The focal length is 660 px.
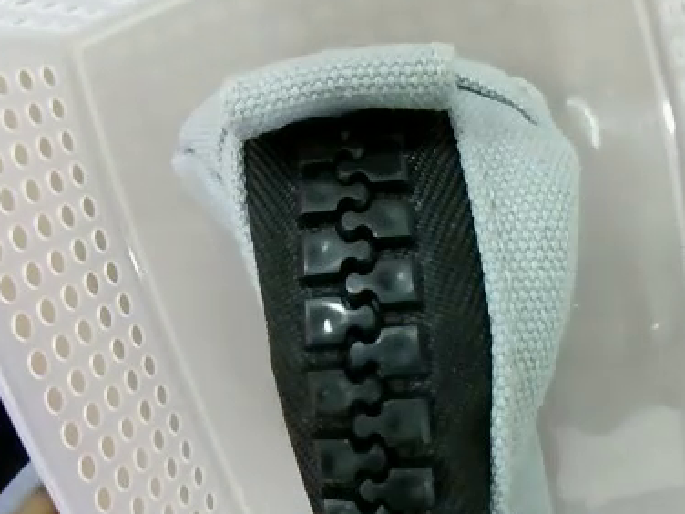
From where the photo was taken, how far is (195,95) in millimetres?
207

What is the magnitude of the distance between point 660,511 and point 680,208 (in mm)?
115

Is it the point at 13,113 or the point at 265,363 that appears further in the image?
the point at 265,363

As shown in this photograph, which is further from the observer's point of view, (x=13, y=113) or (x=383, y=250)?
(x=13, y=113)

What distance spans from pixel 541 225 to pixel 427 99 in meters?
0.02

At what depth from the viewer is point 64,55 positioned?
20.6 centimetres

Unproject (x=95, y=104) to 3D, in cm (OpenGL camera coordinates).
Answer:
(-8.5, 5.3, -21.4)

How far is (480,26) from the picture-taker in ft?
0.60

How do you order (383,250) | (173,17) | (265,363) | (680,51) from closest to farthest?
(383,250) < (680,51) < (173,17) < (265,363)

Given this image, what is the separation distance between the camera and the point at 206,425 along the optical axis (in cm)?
23.8

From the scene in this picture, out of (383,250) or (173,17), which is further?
(173,17)

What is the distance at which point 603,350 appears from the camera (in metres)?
0.20

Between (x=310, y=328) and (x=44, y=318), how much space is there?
140 millimetres

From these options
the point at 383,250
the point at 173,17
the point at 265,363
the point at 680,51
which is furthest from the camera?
the point at 265,363

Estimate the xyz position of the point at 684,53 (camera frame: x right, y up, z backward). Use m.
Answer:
(0.095, 0.060, -0.164)

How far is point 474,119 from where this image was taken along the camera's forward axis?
0.260 feet

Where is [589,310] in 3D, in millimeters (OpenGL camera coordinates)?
(79, -16, -201)

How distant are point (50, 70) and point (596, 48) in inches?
6.75

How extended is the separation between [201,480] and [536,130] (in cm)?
18.8

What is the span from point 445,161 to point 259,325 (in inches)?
6.33

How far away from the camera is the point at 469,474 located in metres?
0.07

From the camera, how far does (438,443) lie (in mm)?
68

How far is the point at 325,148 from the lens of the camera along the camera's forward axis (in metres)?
0.07
